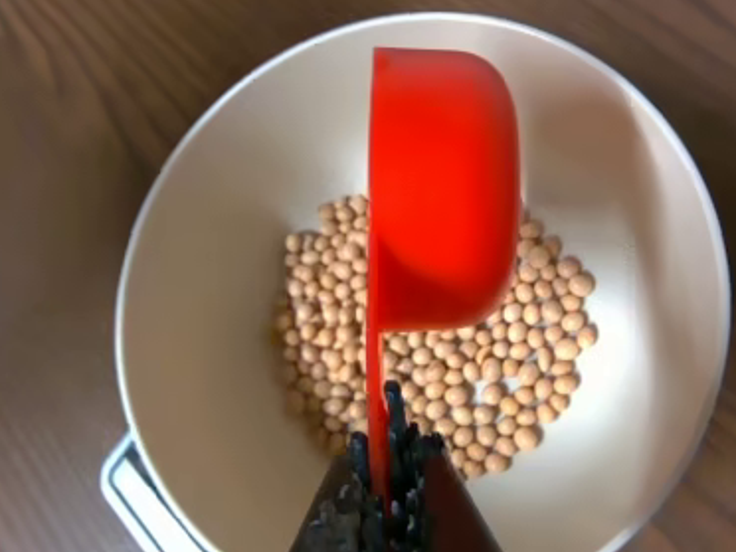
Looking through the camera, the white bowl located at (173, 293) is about 207 mm away.
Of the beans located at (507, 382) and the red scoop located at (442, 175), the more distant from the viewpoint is the beans.
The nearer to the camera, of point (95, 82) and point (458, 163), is point (458, 163).
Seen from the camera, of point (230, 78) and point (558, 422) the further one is point (230, 78).
